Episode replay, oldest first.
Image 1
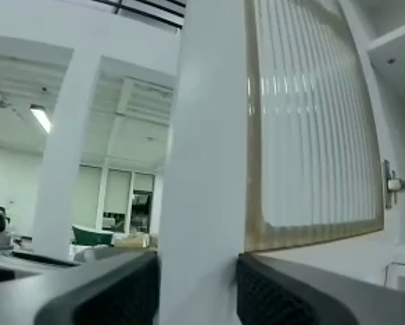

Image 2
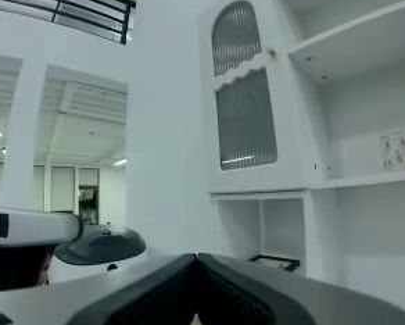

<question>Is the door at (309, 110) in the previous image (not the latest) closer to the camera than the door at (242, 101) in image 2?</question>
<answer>yes</answer>
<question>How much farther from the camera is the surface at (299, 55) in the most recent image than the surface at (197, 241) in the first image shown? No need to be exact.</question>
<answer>335 mm</answer>
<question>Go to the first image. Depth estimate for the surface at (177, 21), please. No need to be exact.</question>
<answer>1979 mm</answer>
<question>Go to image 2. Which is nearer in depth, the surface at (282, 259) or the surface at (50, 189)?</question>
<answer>the surface at (282, 259)</answer>
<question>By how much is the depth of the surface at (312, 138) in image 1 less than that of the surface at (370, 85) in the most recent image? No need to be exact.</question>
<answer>333 mm</answer>
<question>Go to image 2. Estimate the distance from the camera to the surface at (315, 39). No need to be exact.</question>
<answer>395 mm</answer>
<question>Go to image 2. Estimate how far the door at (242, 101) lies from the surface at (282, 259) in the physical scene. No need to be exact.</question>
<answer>512 mm</answer>
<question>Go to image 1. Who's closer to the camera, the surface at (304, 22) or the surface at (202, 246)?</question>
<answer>the surface at (202, 246)</answer>
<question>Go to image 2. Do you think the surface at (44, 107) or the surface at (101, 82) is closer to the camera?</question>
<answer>the surface at (101, 82)</answer>
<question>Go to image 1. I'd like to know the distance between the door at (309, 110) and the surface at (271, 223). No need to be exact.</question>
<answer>96 mm</answer>
